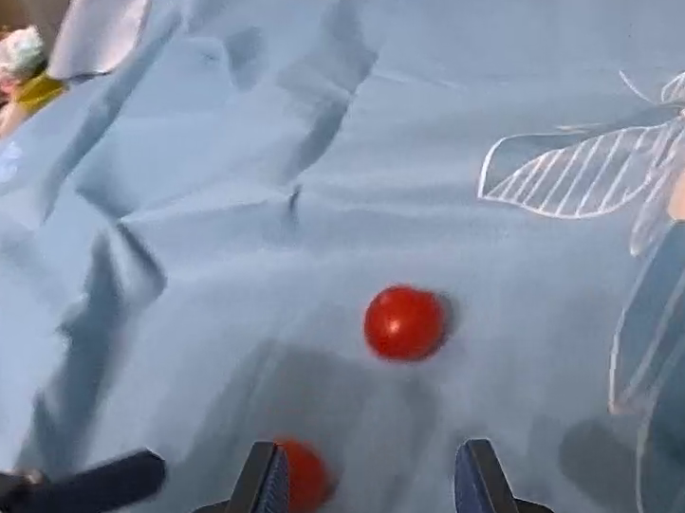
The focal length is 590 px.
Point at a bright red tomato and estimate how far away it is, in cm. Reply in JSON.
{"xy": [403, 320], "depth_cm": 20.8}
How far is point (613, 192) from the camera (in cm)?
21.2
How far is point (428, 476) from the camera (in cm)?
19.3
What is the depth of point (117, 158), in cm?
38.1
